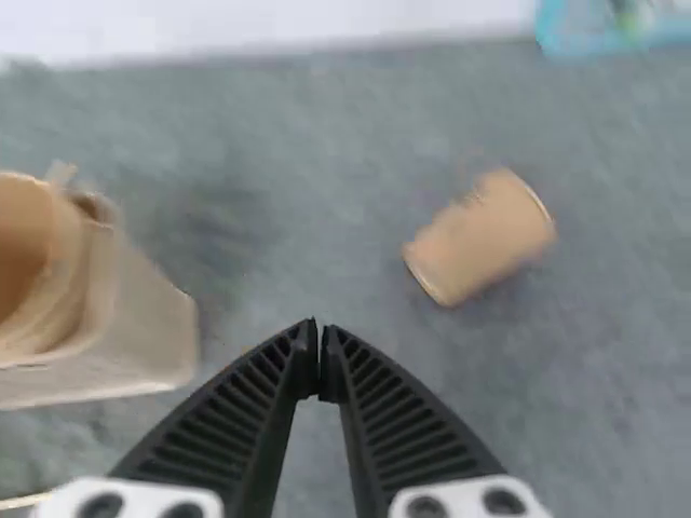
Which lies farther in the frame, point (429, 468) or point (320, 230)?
point (320, 230)

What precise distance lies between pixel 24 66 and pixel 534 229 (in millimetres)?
466

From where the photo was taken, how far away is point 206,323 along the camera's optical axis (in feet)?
1.181

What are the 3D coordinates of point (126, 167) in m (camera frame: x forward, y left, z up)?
(0.408, 0.191, 0.077)

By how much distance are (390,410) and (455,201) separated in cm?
32.4

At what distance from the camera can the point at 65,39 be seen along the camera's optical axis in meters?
0.423

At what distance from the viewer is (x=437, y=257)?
0.330 meters

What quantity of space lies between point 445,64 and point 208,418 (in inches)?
17.12

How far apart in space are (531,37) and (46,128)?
1.471 feet

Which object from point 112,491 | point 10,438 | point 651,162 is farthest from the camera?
point 651,162

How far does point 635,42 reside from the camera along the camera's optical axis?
0.474 m

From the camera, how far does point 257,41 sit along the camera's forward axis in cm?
45.9

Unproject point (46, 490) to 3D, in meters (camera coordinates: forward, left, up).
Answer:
(0.318, 0.203, -0.152)

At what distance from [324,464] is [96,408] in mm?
162

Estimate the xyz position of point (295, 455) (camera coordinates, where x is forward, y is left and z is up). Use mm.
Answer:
(329, 41, -133)

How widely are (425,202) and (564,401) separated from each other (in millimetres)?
182

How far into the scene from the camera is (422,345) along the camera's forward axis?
357 mm

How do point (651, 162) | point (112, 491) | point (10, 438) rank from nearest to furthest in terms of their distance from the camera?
point (112, 491) → point (10, 438) → point (651, 162)

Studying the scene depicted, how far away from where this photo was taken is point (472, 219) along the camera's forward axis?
332 mm

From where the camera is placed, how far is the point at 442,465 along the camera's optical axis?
0.083 meters

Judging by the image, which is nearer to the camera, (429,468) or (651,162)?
(429,468)

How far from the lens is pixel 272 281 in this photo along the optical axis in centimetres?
37.3

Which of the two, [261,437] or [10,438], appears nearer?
[261,437]
